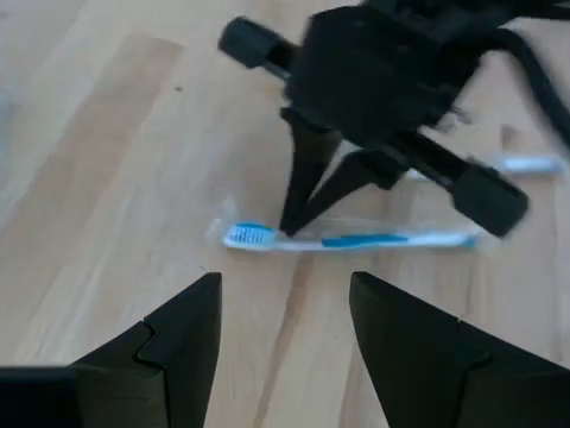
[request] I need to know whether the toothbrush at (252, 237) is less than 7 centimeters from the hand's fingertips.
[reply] no
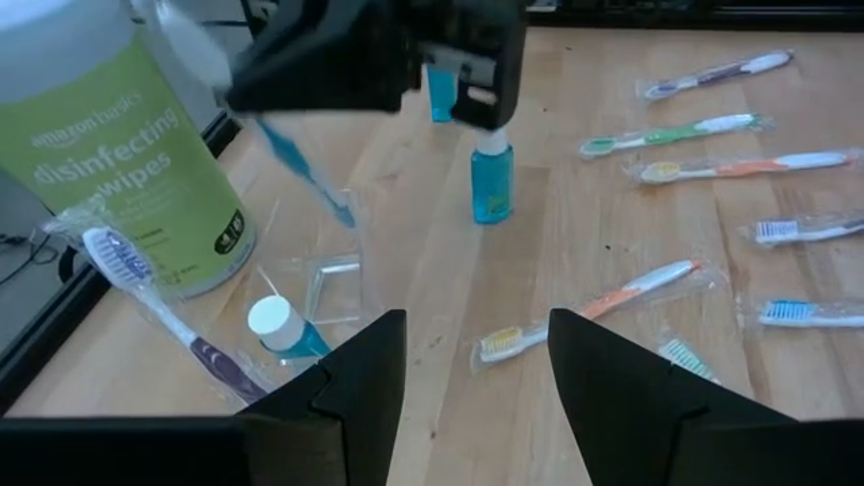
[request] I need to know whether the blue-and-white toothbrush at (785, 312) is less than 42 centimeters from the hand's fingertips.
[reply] yes
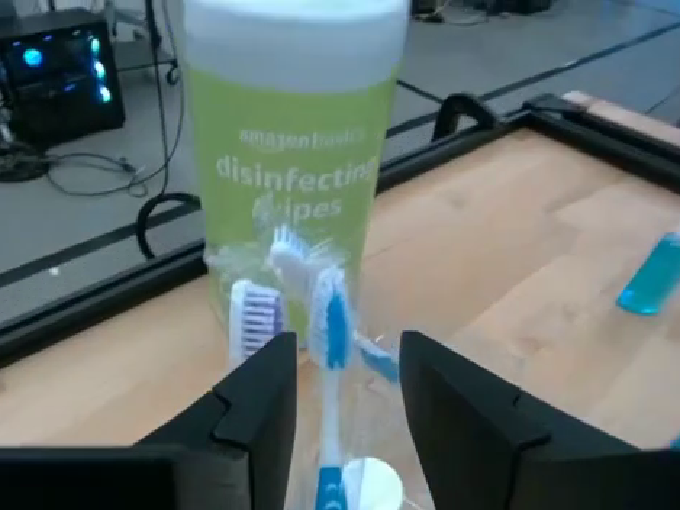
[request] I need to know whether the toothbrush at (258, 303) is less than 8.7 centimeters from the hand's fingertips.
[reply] yes
